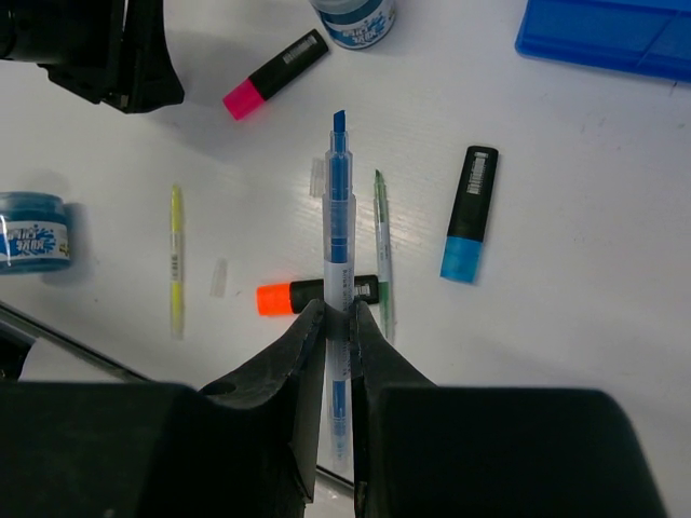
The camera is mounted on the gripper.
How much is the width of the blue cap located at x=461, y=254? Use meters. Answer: 0.03 m.
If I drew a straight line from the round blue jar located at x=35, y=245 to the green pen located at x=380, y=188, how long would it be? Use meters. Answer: 0.32 m.
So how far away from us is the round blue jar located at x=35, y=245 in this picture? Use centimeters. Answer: 39 cm.
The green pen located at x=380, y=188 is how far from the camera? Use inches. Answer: 14 in.
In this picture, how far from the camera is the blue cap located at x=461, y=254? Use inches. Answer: 13 in.
